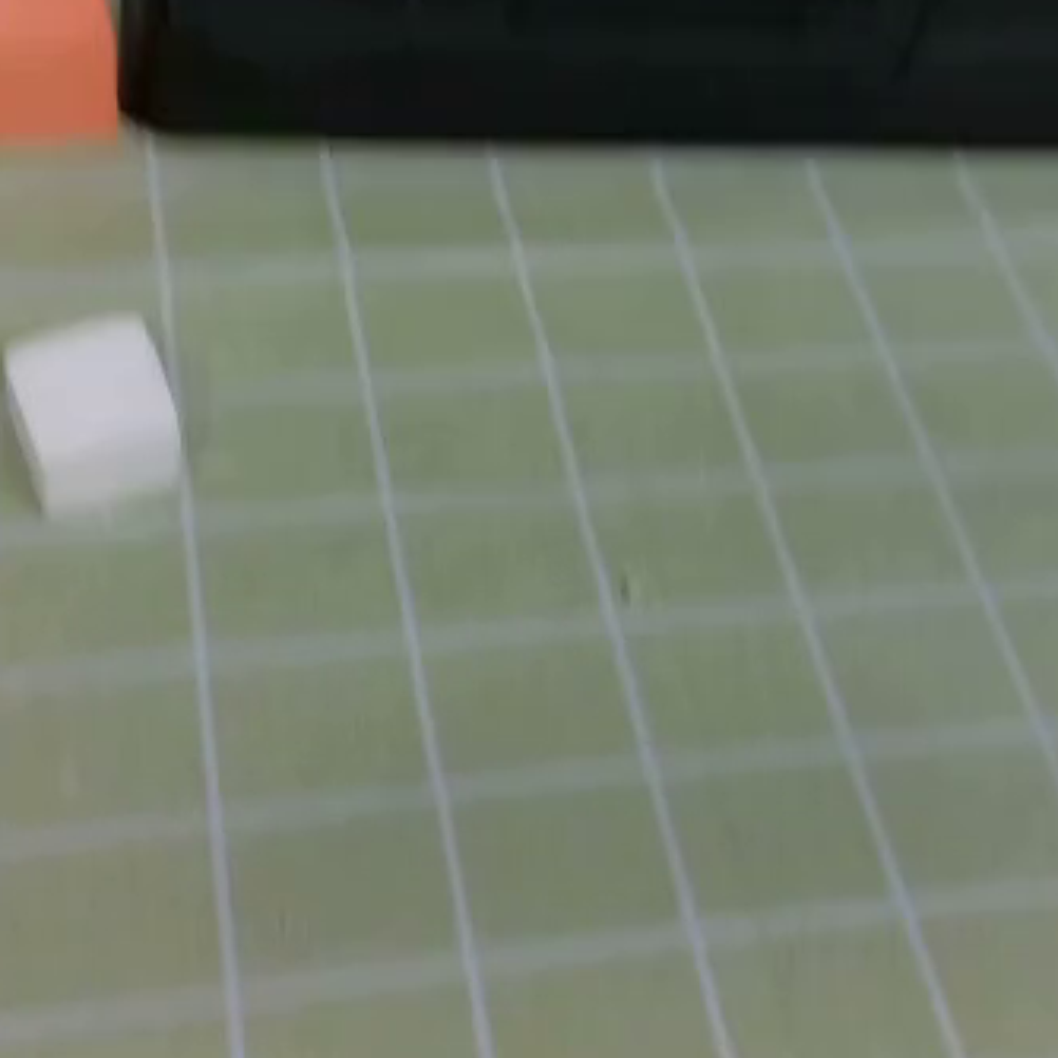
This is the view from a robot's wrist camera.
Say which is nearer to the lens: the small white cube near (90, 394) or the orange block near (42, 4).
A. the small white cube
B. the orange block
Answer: A.
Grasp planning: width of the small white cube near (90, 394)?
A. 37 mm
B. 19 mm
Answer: A.
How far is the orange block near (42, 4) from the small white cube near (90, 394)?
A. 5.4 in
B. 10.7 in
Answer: A.
